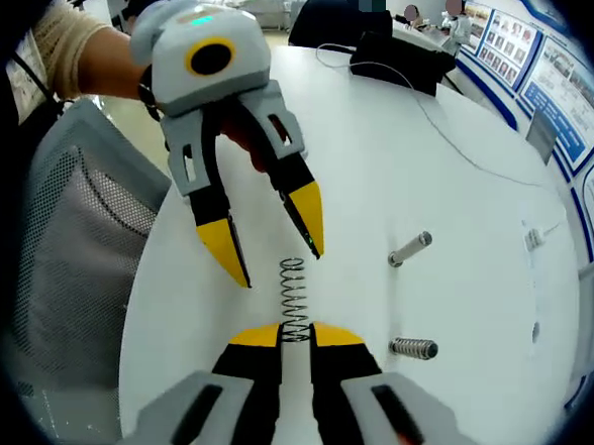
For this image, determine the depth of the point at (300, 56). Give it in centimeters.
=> around 41.3 cm
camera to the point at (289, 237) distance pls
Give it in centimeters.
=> around 19.9 cm
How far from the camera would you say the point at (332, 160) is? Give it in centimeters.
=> around 24.5 cm
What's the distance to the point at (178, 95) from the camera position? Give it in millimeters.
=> around 95 mm
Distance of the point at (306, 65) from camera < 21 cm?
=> no
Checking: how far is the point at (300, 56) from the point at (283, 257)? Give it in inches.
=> around 19.8 in
